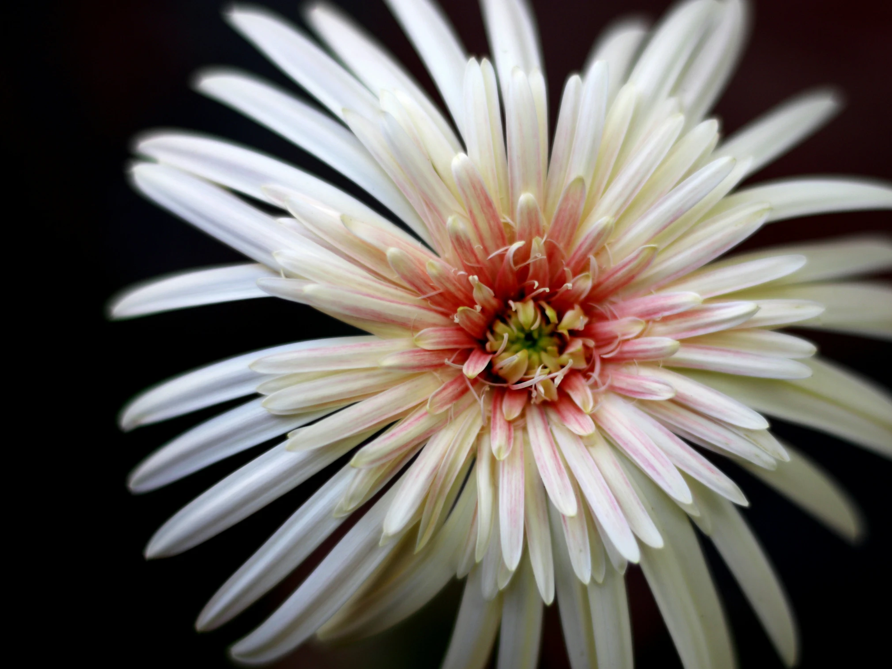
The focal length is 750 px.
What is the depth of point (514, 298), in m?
0.105
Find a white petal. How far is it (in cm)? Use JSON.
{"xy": [254, 174], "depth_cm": 9.5}
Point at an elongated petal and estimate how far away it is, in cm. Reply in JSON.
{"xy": [207, 386], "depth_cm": 9.1}
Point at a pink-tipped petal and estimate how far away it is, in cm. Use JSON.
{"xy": [512, 504], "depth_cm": 9.1}
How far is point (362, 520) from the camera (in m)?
0.094
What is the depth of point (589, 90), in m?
0.094
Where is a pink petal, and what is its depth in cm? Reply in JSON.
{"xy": [549, 462], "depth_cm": 9.4}
